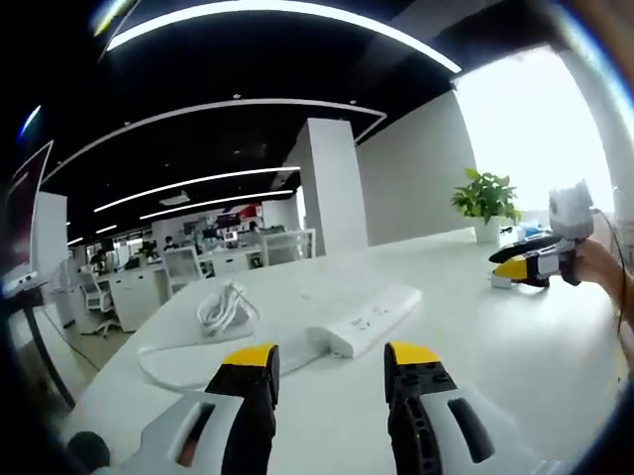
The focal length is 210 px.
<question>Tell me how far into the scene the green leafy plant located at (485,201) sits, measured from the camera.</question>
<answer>The depth is 716 mm.</answer>
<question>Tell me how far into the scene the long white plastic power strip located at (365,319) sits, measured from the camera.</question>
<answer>The depth is 275 mm.</answer>
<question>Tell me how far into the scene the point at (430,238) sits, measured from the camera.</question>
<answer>The depth is 1141 mm.</answer>
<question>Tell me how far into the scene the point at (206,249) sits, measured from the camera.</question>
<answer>The depth is 2482 mm.</answer>
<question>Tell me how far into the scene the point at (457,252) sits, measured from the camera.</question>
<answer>The depth is 695 mm.</answer>
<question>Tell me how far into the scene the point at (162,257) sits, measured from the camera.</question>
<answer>The depth is 1789 mm.</answer>
